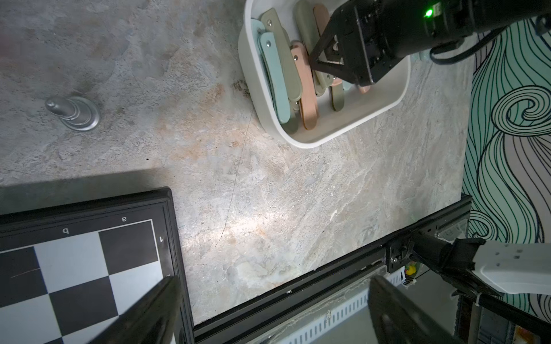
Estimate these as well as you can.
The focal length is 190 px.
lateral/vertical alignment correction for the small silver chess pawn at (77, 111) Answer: Left: 0.156 m and up: 0.061 m.
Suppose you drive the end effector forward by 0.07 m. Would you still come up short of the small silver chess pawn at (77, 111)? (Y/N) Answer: Y.
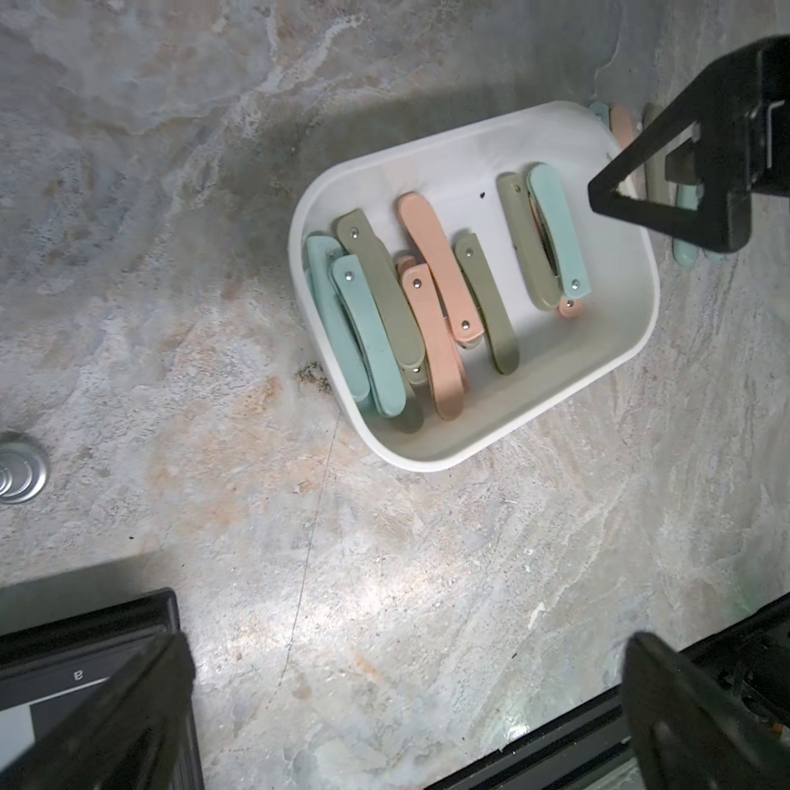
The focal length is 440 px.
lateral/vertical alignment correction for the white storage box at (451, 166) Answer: Right: 0.032 m and up: 0.086 m.
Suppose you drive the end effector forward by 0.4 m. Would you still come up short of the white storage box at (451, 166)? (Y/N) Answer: N.
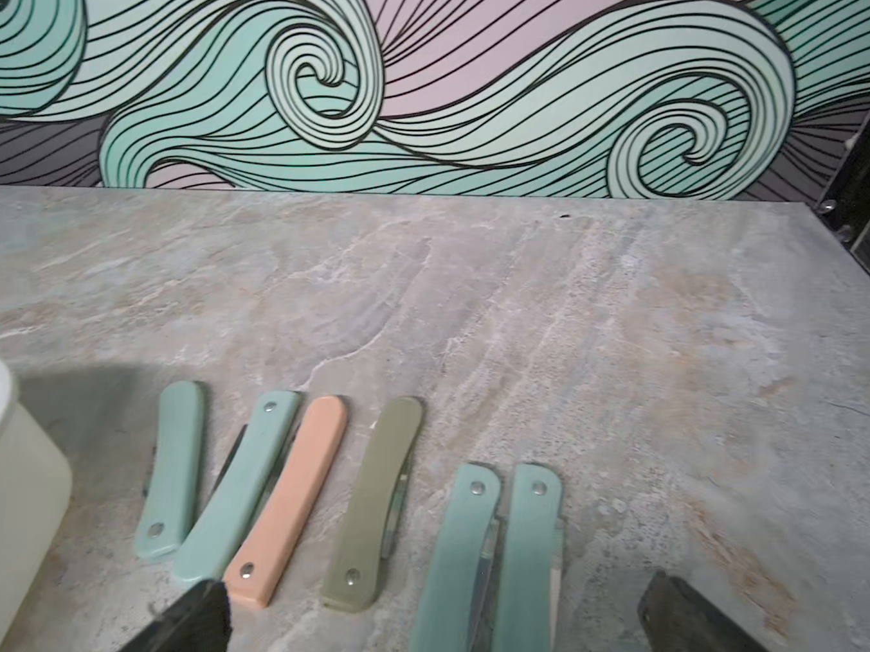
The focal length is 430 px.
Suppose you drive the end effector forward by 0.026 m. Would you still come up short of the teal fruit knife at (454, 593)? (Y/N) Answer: Y.
